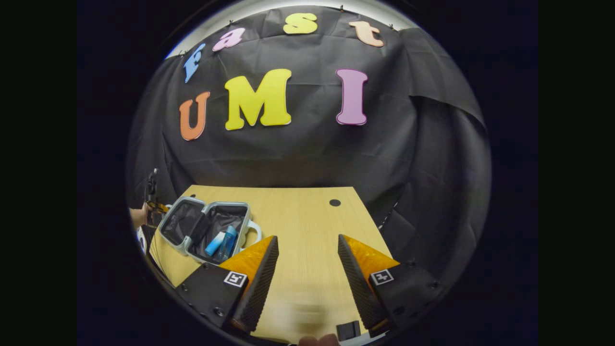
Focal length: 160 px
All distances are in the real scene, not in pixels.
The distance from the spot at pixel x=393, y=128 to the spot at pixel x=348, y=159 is 33.0 cm.
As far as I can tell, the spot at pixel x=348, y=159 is 78.2 cm from the camera.
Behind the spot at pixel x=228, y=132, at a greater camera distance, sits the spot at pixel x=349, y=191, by 14.7 cm.
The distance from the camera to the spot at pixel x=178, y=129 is 56.8 cm.
